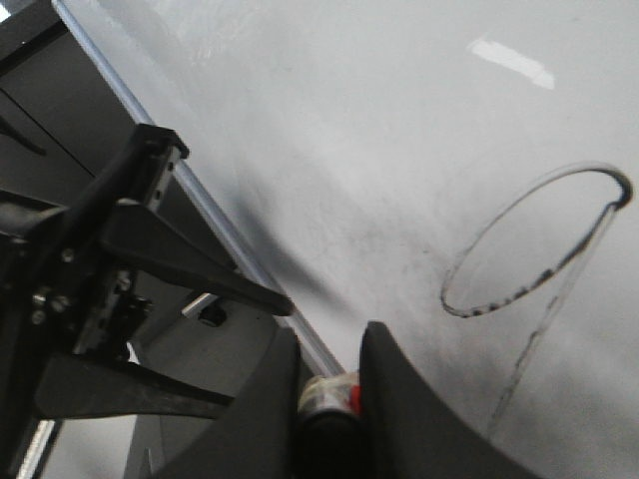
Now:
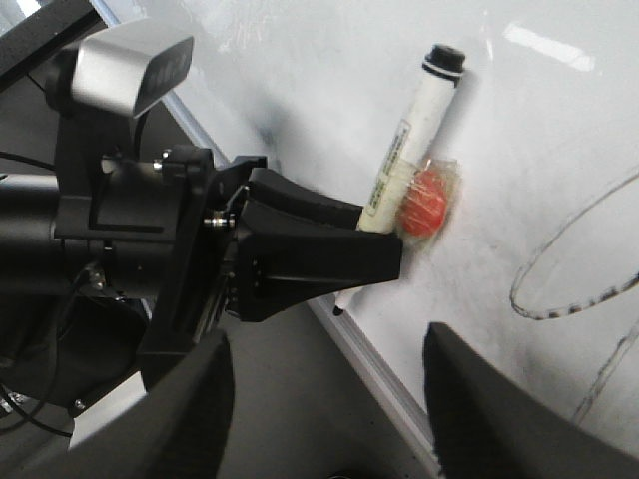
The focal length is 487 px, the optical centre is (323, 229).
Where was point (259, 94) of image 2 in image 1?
[217, 108]
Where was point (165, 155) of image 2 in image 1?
moved
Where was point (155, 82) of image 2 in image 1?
moved
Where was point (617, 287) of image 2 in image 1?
[527, 286]
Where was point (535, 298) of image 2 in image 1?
[462, 298]
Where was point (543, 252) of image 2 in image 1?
[467, 256]
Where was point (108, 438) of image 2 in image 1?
on the gripper
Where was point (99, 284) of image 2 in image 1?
moved
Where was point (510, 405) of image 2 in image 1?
on the gripper
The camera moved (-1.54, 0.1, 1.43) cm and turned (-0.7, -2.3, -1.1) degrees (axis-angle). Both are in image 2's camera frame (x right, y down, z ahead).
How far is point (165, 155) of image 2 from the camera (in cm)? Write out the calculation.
Same point in image 1: it moved, so can't triangulate
Estimated depth ≈ 21.2 cm
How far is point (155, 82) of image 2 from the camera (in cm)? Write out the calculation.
Same point in image 1: it moved, so can't triangulate
Estimated depth ≈ 19.0 cm
